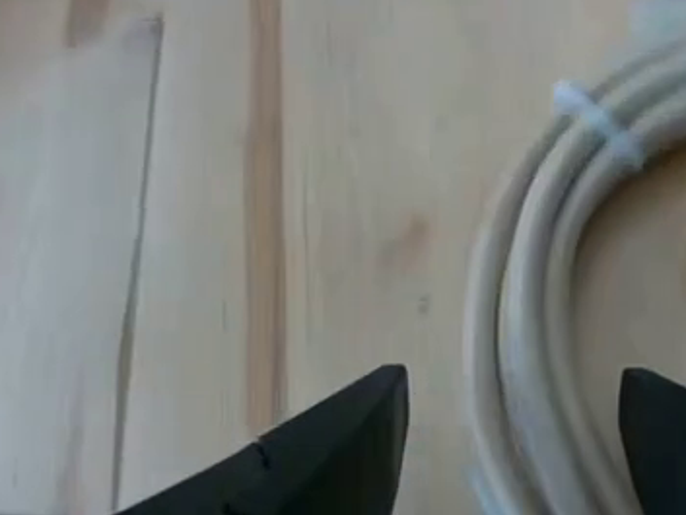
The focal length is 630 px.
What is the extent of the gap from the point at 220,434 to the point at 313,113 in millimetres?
87

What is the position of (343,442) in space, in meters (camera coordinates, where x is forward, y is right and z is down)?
(0.082, 0.000, 0.024)

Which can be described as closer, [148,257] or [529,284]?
[529,284]

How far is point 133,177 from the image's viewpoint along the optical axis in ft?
0.64

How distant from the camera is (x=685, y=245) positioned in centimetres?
11.9

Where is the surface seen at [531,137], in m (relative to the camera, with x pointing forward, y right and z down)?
(0.145, 0.045, -0.028)

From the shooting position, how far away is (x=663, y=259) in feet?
0.39

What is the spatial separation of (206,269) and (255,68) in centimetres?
6.5

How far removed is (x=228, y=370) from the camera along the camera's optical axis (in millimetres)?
152

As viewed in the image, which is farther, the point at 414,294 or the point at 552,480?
the point at 414,294

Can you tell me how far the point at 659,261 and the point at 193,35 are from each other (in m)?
0.16

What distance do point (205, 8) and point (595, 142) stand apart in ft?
0.47

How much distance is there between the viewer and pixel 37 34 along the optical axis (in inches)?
9.86

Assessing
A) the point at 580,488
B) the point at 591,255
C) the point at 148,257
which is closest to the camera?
the point at 580,488

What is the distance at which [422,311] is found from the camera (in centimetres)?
13.7

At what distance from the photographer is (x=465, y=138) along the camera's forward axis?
0.501 ft

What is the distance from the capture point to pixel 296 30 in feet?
0.64

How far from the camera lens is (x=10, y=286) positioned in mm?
195

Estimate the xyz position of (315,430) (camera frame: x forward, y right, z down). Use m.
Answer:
(0.082, -0.003, 0.022)

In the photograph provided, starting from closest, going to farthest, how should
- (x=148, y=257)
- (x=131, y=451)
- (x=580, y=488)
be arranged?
(x=580, y=488)
(x=131, y=451)
(x=148, y=257)

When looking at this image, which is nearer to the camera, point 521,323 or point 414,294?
point 521,323

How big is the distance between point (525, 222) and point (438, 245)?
2.2cm
